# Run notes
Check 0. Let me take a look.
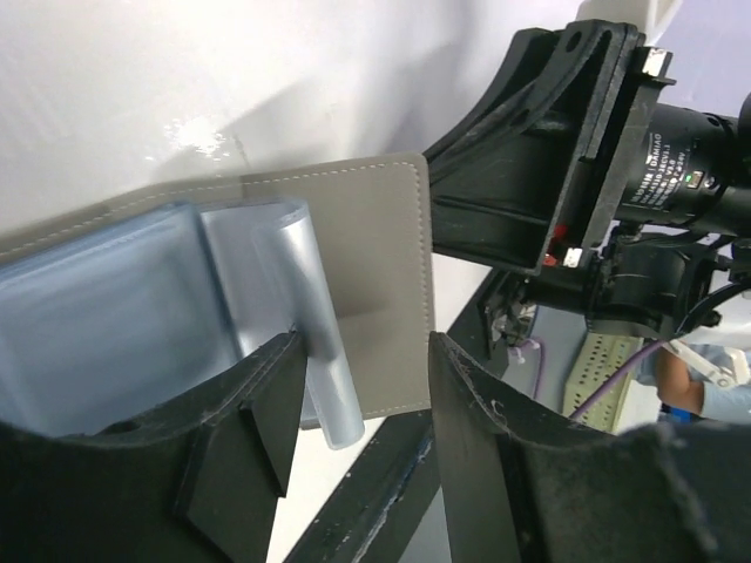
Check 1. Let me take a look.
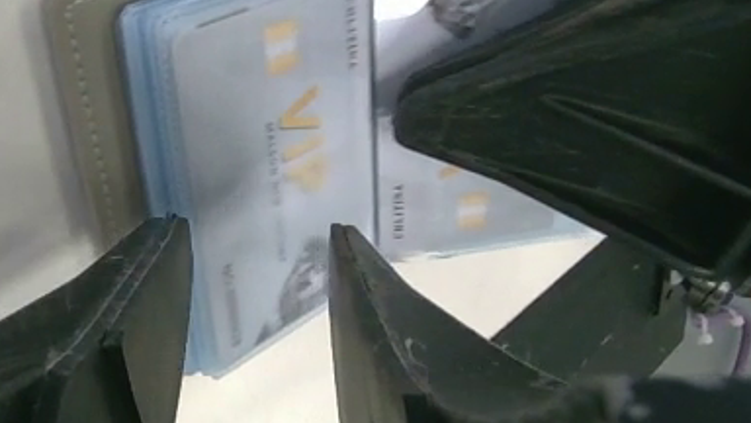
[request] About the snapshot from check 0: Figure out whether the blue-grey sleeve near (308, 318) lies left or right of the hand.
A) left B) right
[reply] A)
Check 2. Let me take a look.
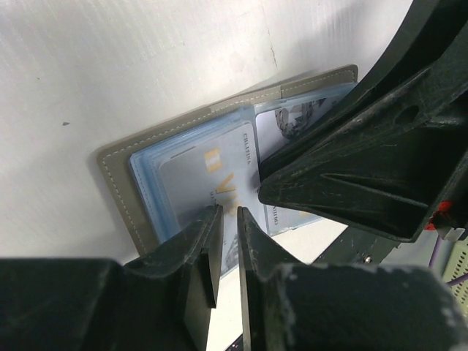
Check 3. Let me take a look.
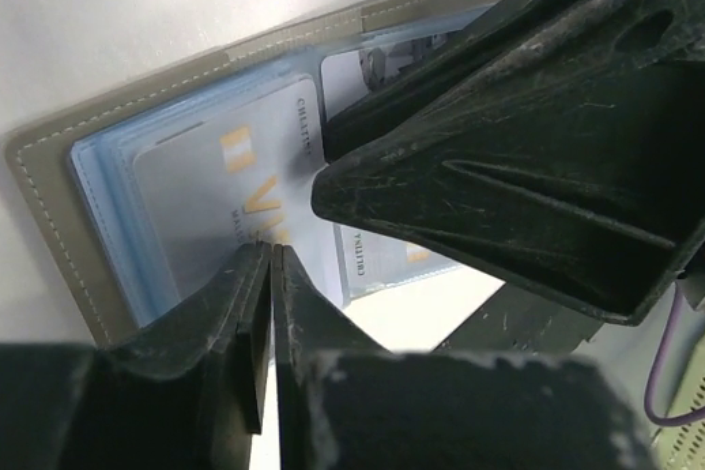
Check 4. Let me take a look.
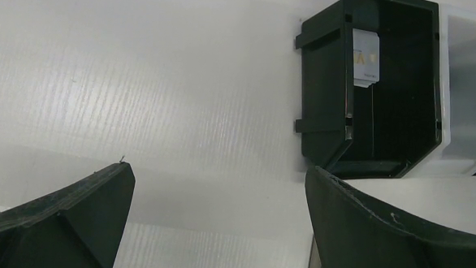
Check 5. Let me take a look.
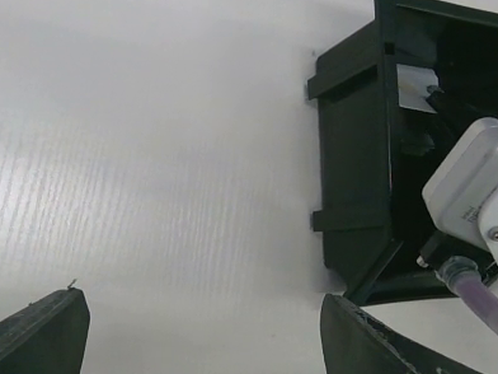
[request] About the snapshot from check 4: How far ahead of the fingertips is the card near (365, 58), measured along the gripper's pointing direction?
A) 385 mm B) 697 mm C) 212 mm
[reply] C)
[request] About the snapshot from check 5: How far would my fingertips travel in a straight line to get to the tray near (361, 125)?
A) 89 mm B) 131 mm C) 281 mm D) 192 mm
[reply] D)
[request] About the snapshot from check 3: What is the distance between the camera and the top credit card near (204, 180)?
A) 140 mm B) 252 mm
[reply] A)
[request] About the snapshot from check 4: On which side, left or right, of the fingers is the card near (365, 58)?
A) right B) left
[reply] A)
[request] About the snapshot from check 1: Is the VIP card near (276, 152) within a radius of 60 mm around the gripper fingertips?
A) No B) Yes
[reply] B)
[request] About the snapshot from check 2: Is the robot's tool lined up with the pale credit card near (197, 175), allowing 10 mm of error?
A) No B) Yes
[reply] A)
